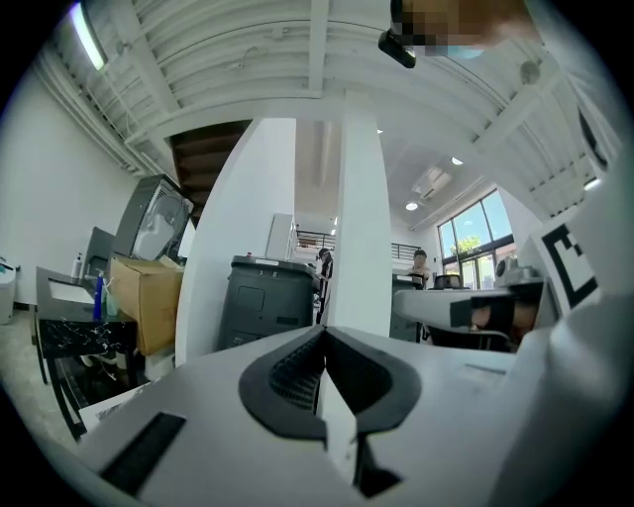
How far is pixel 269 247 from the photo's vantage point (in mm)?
1919

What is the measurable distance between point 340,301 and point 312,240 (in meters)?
6.139

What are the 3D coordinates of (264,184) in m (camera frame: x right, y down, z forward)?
(-0.620, -0.746, 1.555)

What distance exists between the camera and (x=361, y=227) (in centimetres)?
58.8

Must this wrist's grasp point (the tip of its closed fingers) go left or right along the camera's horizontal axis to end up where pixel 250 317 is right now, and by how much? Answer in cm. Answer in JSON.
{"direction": "left", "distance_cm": 39.3}

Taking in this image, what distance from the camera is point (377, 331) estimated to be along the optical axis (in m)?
0.479

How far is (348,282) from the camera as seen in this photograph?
52.6 centimetres

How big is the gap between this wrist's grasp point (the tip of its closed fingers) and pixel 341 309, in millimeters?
424

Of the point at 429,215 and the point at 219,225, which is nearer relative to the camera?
the point at 219,225

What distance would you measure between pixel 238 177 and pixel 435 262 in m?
6.968

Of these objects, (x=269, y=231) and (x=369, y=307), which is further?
(x=269, y=231)

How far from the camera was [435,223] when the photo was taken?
18.543 ft

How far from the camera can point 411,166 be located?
14.646ft

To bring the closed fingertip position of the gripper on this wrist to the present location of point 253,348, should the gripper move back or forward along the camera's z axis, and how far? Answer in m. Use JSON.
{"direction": "back", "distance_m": 0.041}

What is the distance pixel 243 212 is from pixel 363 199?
1.020m

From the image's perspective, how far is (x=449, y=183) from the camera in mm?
4531

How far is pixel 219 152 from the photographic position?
4.998 feet

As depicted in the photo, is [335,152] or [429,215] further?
[429,215]

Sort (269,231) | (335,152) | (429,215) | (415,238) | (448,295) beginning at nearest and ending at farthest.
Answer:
(448,295), (269,231), (335,152), (429,215), (415,238)

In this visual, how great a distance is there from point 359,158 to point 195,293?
1177mm

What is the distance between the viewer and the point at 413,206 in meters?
5.704

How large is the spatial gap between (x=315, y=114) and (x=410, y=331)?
6.260ft

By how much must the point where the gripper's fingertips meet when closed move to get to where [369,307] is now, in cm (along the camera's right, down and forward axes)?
(16.9, 15.3, 39.4)

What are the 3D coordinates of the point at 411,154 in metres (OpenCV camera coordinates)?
(3.111, -3.242, 4.078)

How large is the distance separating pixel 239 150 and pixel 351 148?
89.2 centimetres

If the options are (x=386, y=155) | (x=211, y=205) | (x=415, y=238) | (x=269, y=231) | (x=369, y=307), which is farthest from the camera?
(x=415, y=238)

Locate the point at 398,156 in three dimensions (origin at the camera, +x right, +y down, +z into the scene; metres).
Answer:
(2.701, -3.205, 4.269)
